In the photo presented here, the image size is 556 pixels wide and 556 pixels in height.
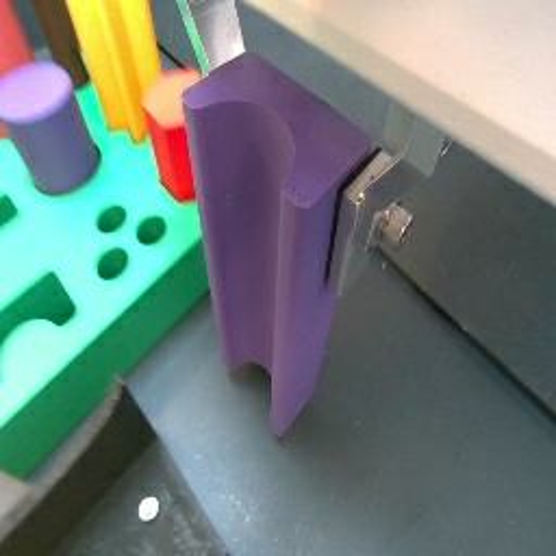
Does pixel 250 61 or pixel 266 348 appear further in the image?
pixel 266 348

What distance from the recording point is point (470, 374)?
0.253 metres

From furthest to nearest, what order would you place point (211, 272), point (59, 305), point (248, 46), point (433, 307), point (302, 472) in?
point (248, 46) > point (433, 307) > point (59, 305) > point (302, 472) > point (211, 272)

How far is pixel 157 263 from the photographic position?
22.9 cm

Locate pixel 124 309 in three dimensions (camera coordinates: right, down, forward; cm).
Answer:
(-9.3, 1.5, 21.5)

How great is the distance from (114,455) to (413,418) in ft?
0.642

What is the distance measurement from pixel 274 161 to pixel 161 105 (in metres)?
0.126

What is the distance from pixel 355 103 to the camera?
0.299 metres

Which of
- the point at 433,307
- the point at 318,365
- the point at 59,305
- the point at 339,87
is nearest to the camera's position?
the point at 318,365

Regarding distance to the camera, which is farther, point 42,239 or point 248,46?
point 248,46

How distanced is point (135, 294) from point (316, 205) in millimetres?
155

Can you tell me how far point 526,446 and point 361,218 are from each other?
8.52 inches

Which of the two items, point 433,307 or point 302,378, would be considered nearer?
point 302,378

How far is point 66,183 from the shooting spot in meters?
0.250

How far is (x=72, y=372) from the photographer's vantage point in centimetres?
20.5

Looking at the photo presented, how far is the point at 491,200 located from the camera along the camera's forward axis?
24.7cm

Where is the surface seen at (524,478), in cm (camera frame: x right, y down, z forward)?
(16.7, 10.0, 22.2)

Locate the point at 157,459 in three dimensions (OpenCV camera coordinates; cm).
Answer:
(-7.3, 8.7, 21.5)

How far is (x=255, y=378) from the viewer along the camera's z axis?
0.248 metres

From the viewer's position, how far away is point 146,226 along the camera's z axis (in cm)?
25.2

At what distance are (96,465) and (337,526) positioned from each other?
14.4 cm

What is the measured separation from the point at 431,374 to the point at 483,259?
7.6 cm

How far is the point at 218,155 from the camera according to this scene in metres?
0.137
